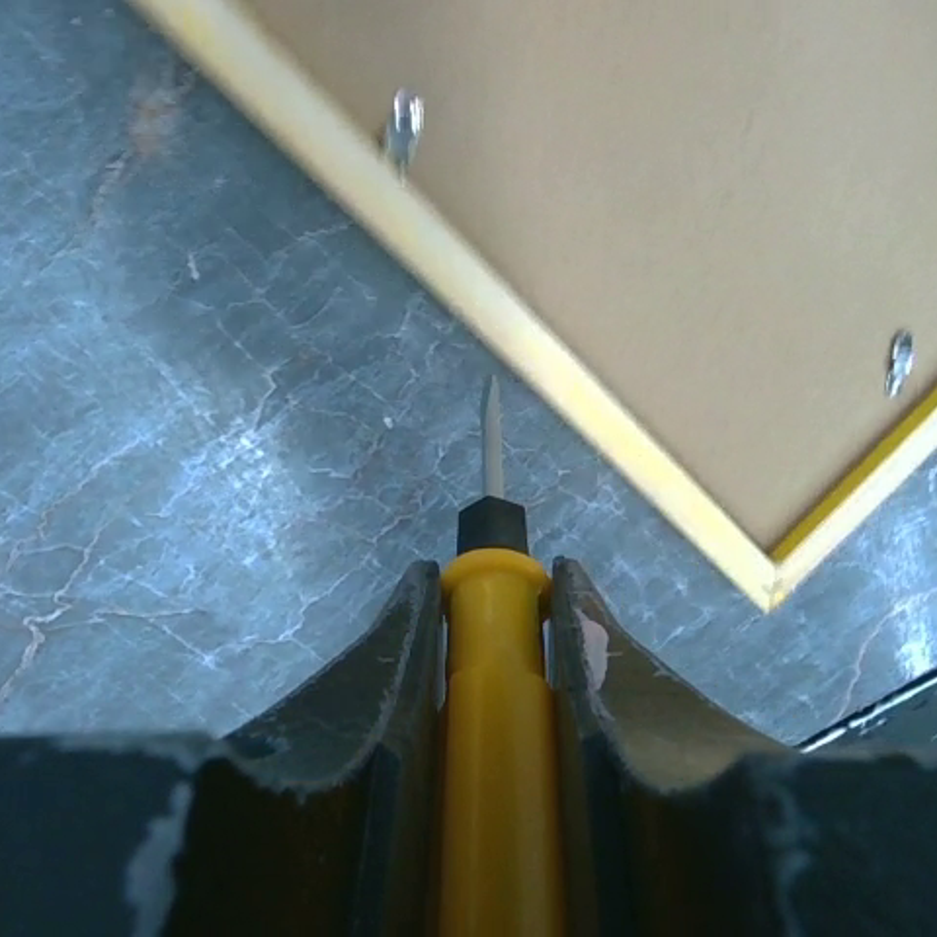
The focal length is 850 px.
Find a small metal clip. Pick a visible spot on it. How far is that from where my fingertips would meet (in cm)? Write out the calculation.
Where the fingertips would meet: at (497, 576), depth: about 14.9 cm
Small metal clip: at (401, 137), depth: about 22.9 cm
Ahead = object depth - fingertip depth = 22.9 - 14.9 = 8.0 cm
Right of the fingertips: about -2.7 cm
Down from the fingertips: about -10.9 cm
Straight-line distance = sqrt(ahead^2 + right^2 + down^2) = sqrt(8.0^2 + (-2.7)^2 + (-10.9)^2) = 13.8 cm
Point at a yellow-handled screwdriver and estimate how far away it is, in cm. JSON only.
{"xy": [498, 850], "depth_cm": 8.8}
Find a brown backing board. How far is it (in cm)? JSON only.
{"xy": [723, 229], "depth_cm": 26.6}
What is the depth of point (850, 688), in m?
0.384
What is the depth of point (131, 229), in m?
0.222
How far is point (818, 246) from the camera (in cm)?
27.8
